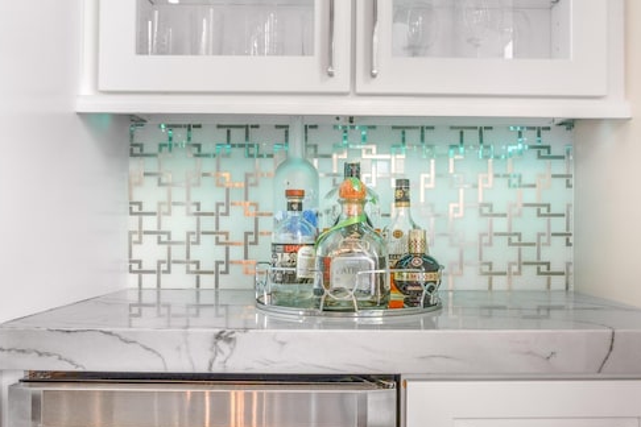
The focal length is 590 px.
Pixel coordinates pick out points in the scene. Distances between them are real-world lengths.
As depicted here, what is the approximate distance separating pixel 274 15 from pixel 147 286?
74 centimetres

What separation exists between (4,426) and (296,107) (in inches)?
30.0

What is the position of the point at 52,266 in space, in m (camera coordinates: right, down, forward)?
(-0.50, 0.10, 1.13)

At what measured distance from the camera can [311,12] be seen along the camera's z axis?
4.12 ft

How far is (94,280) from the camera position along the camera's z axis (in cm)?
132

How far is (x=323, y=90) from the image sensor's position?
1.23m

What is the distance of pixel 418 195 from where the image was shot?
4.99 feet

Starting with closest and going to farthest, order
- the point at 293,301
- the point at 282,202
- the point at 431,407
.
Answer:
1. the point at 431,407
2. the point at 293,301
3. the point at 282,202

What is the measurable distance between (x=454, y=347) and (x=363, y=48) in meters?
0.64

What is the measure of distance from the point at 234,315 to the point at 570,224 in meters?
0.92

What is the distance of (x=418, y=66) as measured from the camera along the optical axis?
122 cm

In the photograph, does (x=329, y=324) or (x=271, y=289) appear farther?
(x=271, y=289)

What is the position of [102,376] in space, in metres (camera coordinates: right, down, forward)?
(-0.35, 0.26, 0.95)

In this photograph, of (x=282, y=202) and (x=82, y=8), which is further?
(x=282, y=202)

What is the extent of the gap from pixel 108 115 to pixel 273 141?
0.40 m

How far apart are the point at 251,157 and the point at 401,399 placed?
83 centimetres

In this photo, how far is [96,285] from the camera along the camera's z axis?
1.34 m

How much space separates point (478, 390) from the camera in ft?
2.93

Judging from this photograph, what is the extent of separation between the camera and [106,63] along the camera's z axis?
4.07 ft

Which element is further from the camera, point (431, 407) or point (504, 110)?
point (504, 110)

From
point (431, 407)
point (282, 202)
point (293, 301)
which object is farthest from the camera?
point (282, 202)

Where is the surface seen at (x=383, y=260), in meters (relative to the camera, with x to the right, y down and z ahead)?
(0.12, 0.09, 1.15)

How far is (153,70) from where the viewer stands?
1.24 metres
